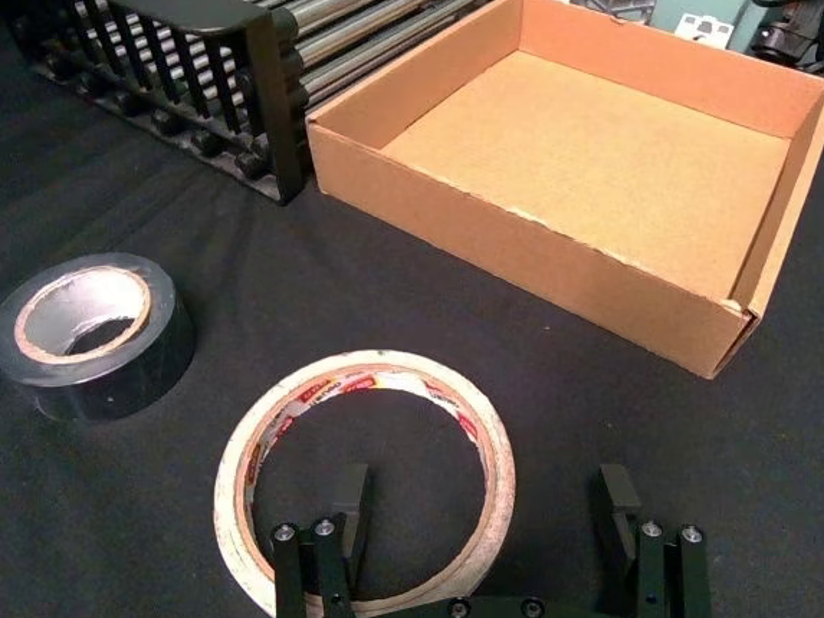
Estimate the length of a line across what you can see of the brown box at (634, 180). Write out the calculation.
True size ≈ 20.5 cm
Endpoints: (359, 80), (791, 237)
Size in pixels = √((791 − 359)² + (237 − 80)²) = 460 px
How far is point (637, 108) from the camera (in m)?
0.347
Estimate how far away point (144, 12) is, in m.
0.209
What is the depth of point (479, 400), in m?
0.202
